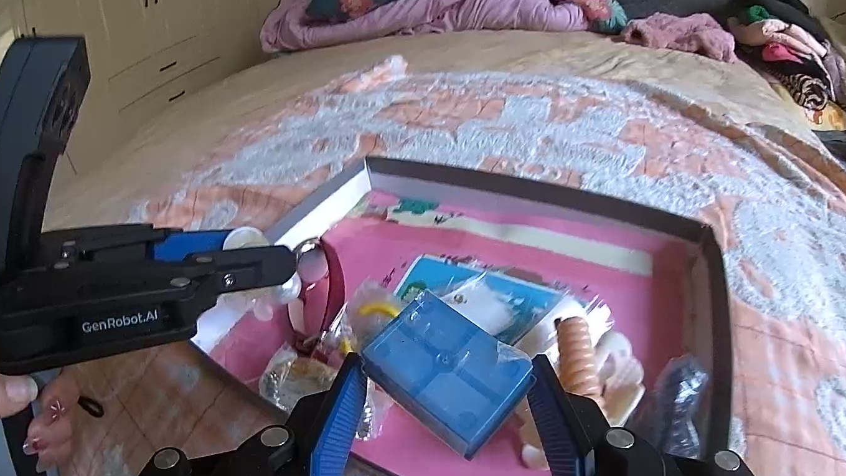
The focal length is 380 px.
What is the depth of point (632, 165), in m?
0.367
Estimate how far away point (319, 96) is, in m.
0.645
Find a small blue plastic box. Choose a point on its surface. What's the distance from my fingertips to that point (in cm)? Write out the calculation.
Where the fingertips would meet: at (449, 373), depth ≈ 12.9 cm
Small blue plastic box: at (448, 372), depth ≈ 10.0 cm
Ahead = object depth − fingertip depth = 10.0 − 12.9 = -2.9 cm
Right of the fingertips ≈ -0.1 cm
Down from the fingertips ≈ -0.9 cm
Total distance = √(ahead² + right² + down²) = √((-2.9)² + (-0.1)² + (-0.9)²) = 3.0 cm
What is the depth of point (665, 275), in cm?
24.5
